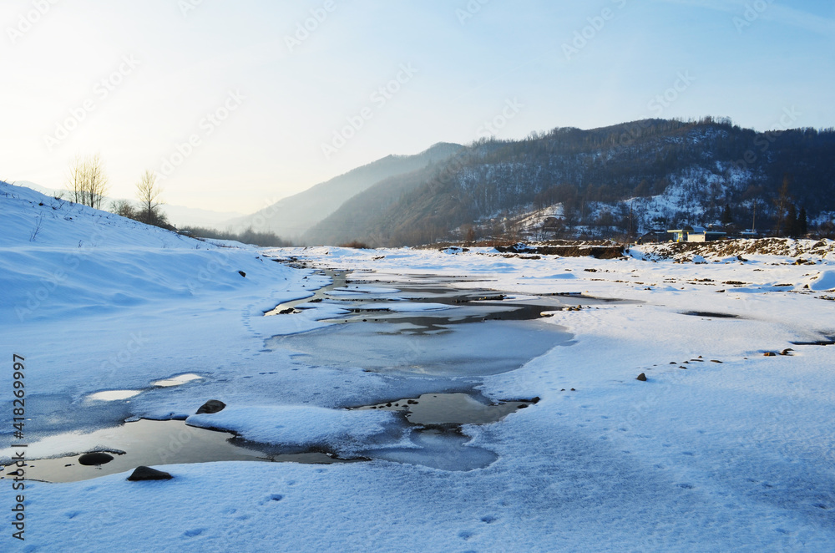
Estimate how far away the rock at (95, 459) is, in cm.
352.7
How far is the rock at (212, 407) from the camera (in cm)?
467.2
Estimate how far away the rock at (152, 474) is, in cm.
306.2
